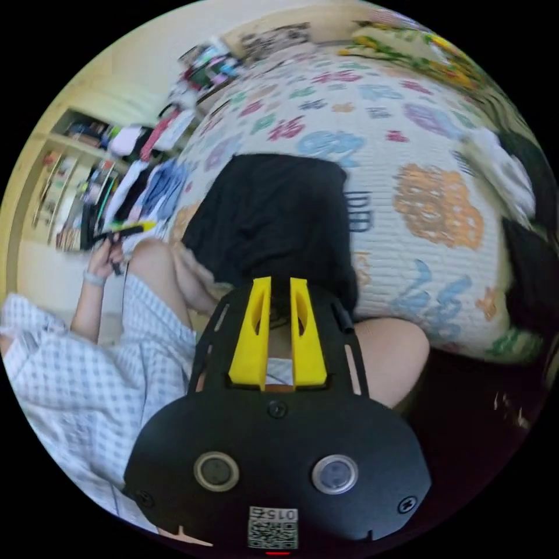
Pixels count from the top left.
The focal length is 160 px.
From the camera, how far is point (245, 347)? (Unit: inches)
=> About 2.8in.
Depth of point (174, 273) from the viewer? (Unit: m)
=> About 0.443m.
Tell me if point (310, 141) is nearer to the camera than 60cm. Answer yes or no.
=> Yes.
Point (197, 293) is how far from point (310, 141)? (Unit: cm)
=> About 54.7cm.
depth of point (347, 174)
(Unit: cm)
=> About 25.3cm.
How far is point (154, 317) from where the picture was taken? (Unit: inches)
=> About 12.2in.
